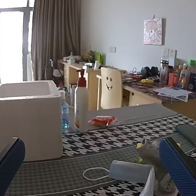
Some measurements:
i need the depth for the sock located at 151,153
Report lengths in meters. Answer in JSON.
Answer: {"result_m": 0.313}
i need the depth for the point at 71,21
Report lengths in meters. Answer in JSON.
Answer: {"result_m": 3.631}
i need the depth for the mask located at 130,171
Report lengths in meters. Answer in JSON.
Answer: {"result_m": 0.298}
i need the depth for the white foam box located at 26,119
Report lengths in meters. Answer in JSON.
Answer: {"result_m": 0.314}
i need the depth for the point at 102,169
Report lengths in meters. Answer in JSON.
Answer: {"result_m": 0.348}
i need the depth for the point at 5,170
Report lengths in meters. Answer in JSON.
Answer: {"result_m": 0.074}
